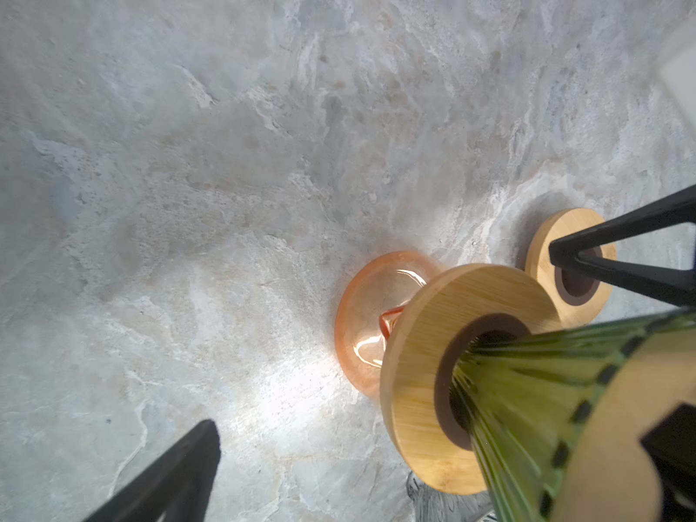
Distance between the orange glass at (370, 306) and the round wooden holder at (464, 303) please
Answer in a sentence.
The Euclidean distance from the orange glass at (370, 306) to the round wooden holder at (464, 303) measures 10.1 cm.
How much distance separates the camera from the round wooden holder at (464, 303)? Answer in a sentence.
The round wooden holder at (464, 303) appears at a camera distance of 12.6 cm.
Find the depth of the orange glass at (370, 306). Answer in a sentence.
The depth of the orange glass at (370, 306) is 21.9 cm.
